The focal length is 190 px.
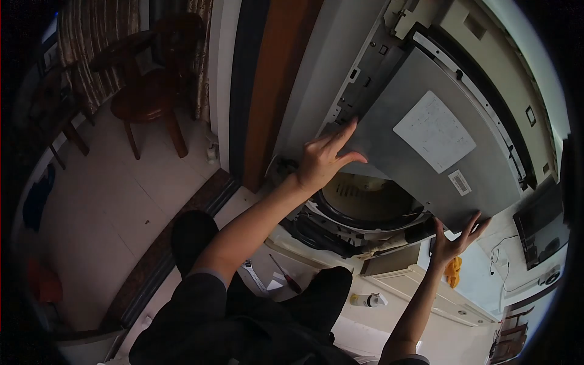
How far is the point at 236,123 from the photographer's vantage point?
62.0 cm

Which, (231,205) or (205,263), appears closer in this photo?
(205,263)

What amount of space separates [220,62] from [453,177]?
656mm

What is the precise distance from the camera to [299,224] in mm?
814

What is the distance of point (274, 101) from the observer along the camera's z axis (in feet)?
1.59

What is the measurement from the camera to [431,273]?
11.47 inches

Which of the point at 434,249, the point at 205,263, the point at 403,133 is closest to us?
the point at 403,133

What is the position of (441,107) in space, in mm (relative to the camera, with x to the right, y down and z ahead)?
(201, -98, 174)

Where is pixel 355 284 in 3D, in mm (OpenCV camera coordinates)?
(347, 545, 841)

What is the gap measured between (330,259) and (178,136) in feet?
3.44

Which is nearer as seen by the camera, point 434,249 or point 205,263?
point 205,263

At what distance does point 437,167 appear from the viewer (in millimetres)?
236

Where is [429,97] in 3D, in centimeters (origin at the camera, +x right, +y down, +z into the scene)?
(18.2, -10.9, 17.5)

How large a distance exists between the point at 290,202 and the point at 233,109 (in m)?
0.42

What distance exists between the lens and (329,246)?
81.4cm

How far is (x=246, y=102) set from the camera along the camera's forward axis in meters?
0.53

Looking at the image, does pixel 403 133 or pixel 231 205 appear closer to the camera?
pixel 403 133

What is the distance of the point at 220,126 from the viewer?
70.9cm

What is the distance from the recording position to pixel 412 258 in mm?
550

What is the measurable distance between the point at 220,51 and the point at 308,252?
2.830 feet

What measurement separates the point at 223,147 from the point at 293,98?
383mm

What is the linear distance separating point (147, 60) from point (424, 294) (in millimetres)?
1497

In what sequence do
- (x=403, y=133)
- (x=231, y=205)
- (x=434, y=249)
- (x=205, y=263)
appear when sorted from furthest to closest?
(x=231, y=205) > (x=434, y=249) > (x=205, y=263) > (x=403, y=133)
